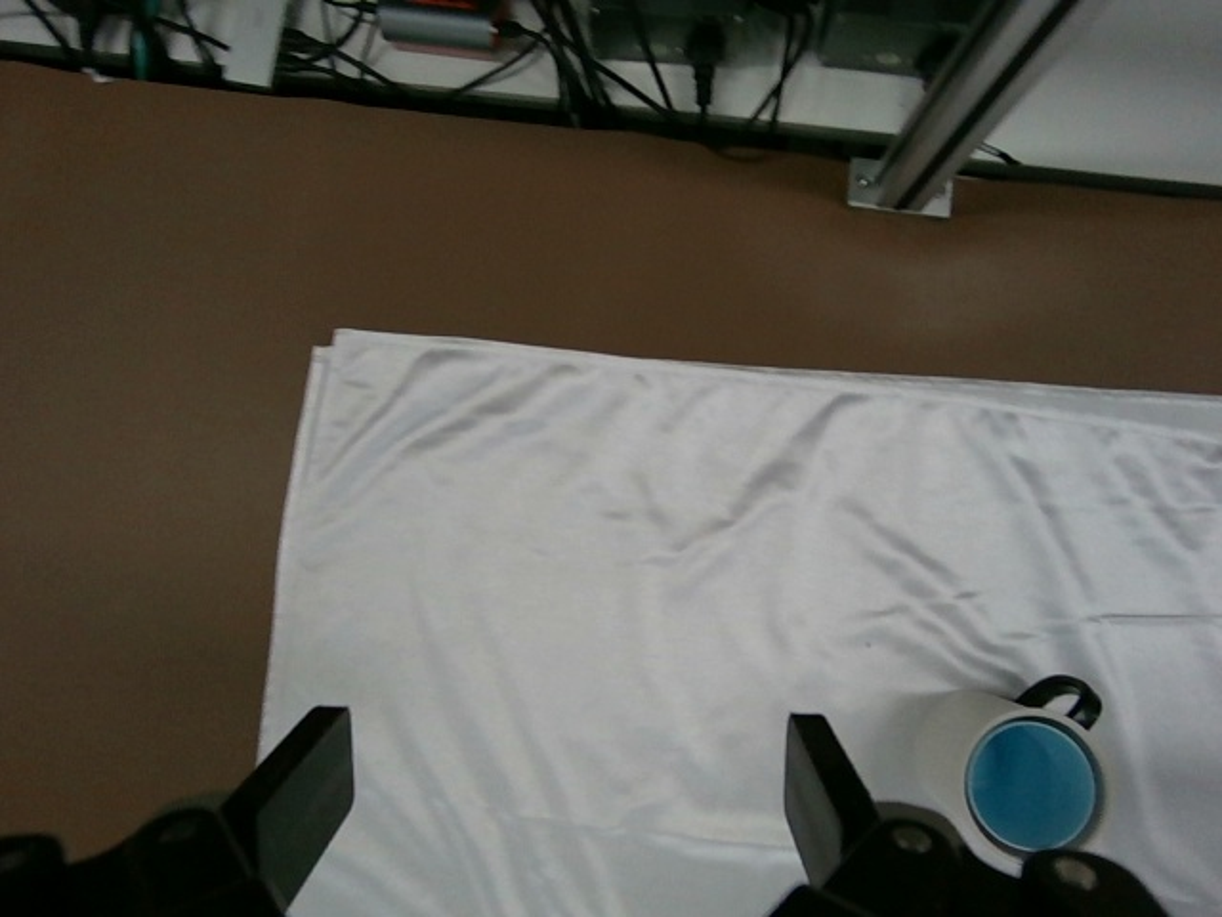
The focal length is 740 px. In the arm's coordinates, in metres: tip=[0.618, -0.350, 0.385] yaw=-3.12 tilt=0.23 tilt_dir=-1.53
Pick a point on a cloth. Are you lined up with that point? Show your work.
Cloth: at (569, 577)
Going straight down, the gripper lands at: (607, 625)
Gap right in the image ≈ -0.028 m
Gap up in the image ≈ 0.035 m
Image right, in the arm's axes = (cos(yaw), sin(yaw)) = (cos(-3.12), sin(-3.12)) = (-1.000, -0.022)
Image up, in the arm's axes = (-sin(yaw), cos(yaw)) = (0.022, -1.000)
Move = gap right × image right + gap up × image up = -0.028 × (-1.000, -0.022) + 0.035 × (0.022, -1.000) = (0.029, -0.034) m
Goal = tip + move = (0.618, -0.350) + (0.029, -0.034) = (0.647, -0.384) m
Length of the move = √(0.029² + (-0.034)²) = 0.045 m
Lined up (within 0.02 m)? 0.045 ≥ 0.02, so no
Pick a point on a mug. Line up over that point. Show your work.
Mug: at (1012, 768)
Going straight down, the gripper lands at: (607, 625)
Gap right in the image ≈ 0.267 m
Gap up in the image ≈ -0.095 m
Image right, in the arm's axes = (cos(yaw), sin(yaw)) = (cos(-3.12), sin(-3.12)) = (-1.000, -0.022)
Image up, in the arm's axes = (-sin(yaw), cos(yaw)) = (0.022, -1.000)
Move = gap right × image right + gap up × image up = 0.267 × (-1.000, -0.022) + (-0.095) × (0.022, -1.000) = (-0.269, 0.089) m
Goal = tip + move = (0.618, -0.350) + (-0.269, 0.089) = (0.349, -0.261) m
Length of the move = √((-0.269)² + 0.089²) = 0.283 m
Already lined up (within 0.02 m)? 0.283 ≥ 0.02, so no
